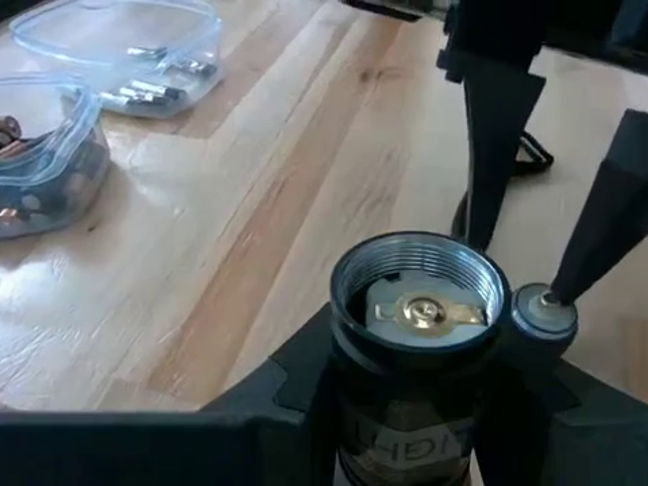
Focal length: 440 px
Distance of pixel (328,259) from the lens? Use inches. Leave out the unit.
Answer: 8.4
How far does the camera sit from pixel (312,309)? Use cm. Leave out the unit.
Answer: 19.5
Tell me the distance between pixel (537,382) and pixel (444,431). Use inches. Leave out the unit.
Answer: 0.7
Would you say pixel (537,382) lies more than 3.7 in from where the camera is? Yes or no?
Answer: No
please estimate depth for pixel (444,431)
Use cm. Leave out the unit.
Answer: 7.3
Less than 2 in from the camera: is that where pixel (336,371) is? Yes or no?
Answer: No
